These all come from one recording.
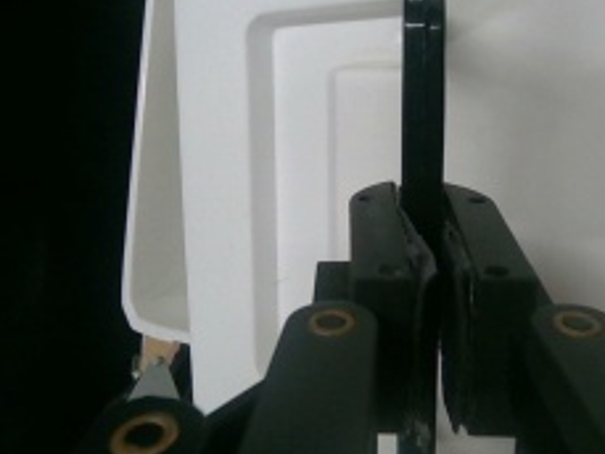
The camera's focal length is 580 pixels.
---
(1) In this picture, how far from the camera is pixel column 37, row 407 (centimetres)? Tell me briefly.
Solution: It's about 119.9 cm away.
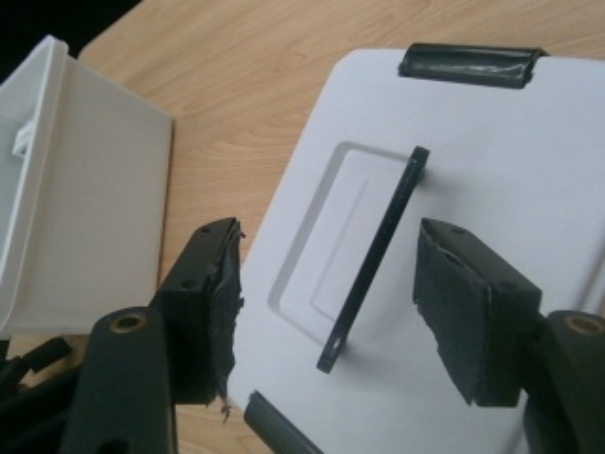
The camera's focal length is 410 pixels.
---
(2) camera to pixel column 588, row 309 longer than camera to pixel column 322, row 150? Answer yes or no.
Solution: no
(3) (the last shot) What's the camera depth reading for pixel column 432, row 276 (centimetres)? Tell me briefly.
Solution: The depth is 9.3 cm.
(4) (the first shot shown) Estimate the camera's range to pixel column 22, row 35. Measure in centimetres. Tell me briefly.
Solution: Approximately 106.1 cm.
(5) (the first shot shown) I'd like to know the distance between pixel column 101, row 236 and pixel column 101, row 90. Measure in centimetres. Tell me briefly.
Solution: About 29.8 cm, straight-line.
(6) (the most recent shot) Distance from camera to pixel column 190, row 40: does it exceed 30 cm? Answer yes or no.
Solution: yes
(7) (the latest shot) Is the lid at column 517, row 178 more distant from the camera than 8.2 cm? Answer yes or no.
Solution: yes
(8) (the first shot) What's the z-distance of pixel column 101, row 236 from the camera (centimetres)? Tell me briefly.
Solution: Roughly 124.6 cm from the viewpoint.
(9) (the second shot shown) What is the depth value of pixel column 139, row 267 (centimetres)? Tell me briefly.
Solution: Around 34.9 cm.
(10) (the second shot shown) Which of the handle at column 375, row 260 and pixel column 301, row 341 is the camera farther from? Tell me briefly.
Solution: It's pixel column 301, row 341.
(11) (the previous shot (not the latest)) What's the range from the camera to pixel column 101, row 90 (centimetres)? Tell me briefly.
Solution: Depth: 116.6 cm.
